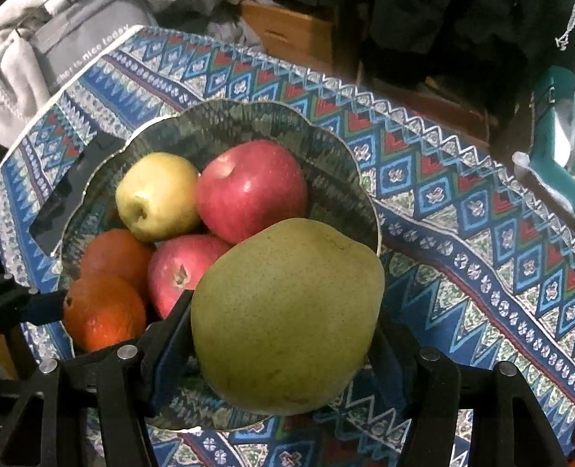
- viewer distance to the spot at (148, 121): 11.1 inches.
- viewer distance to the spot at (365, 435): 5.4 inches.
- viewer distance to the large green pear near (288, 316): 3.1 inches.
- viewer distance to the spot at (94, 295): 4.8 inches.
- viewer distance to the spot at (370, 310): 3.3 inches.
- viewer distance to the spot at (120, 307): 5.0 inches.
